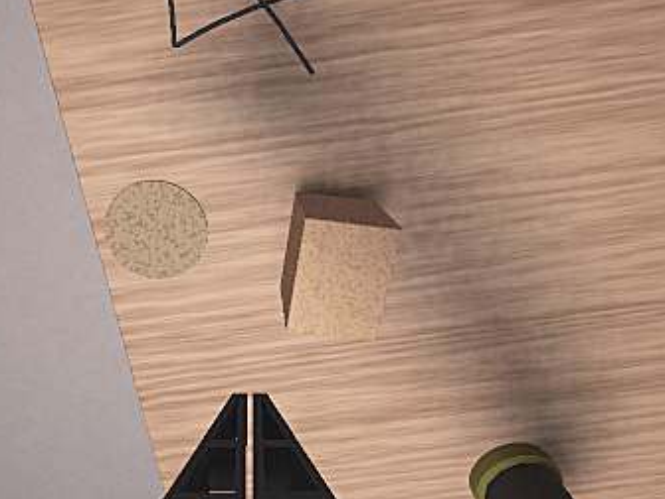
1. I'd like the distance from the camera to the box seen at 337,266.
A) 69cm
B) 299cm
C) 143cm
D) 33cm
D)
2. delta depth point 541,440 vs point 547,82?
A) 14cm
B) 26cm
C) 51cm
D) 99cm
A)
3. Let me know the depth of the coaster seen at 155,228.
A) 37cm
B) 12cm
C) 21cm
A)
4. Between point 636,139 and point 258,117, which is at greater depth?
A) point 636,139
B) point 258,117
A)
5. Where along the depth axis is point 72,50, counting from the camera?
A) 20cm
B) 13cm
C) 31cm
C)
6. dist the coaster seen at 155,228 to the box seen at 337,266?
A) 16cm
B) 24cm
A)
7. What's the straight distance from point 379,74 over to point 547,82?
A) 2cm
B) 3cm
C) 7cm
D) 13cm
D)
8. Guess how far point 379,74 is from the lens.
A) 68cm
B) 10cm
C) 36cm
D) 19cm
C)
